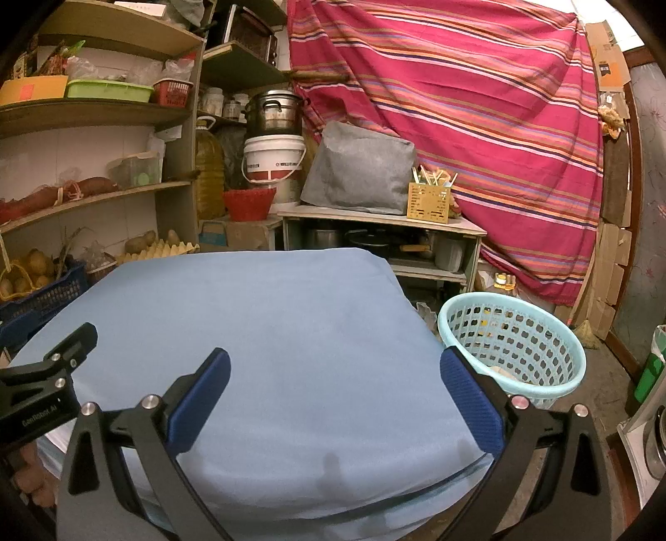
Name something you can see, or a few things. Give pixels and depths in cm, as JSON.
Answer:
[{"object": "blue-covered table", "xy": [258, 333], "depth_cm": 33.2}]

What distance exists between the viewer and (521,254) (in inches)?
42.78

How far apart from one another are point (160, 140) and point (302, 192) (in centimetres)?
71.3

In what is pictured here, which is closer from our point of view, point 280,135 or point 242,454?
point 242,454

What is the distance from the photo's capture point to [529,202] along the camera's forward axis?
98.2 cm

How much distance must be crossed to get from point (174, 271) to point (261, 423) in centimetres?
47.3

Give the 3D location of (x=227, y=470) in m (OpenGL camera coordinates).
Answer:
(-0.084, -0.156, -0.146)

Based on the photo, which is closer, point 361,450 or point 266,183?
point 361,450

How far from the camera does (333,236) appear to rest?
41.68 inches

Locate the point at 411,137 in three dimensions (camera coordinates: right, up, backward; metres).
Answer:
(0.365, 0.644, -1.058)

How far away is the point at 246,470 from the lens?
149mm

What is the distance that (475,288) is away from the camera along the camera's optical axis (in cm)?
115.6

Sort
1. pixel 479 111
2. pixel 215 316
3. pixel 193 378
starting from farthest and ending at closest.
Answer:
pixel 479 111 > pixel 215 316 > pixel 193 378

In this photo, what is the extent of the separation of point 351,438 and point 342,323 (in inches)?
7.31

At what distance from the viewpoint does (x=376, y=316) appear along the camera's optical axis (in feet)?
1.225

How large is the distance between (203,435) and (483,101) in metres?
1.502

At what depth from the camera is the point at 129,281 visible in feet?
1.528

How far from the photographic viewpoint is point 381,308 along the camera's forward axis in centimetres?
39.7
